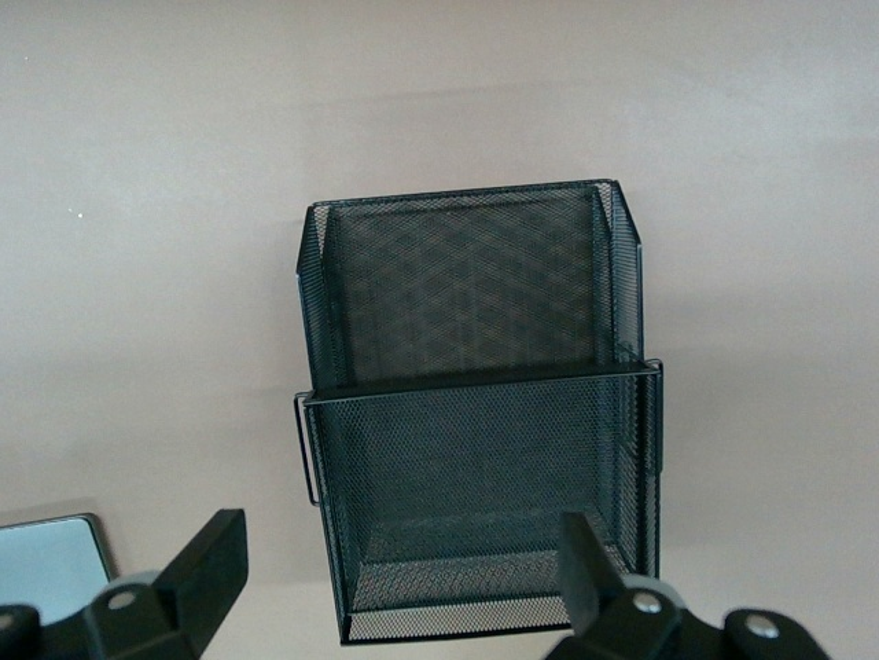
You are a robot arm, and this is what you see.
- How much distance separates the camera from the basket?
A) 516 mm
B) 1939 mm
C) 267 mm
D) 1001 mm
- A
- Any idea how wide the basket is?
A) 121 mm
B) 522 mm
C) 1085 mm
D) 251 mm
- D
- Longest visible extent of the basket?
A) 515 mm
B) 261 mm
C) 367 mm
- C
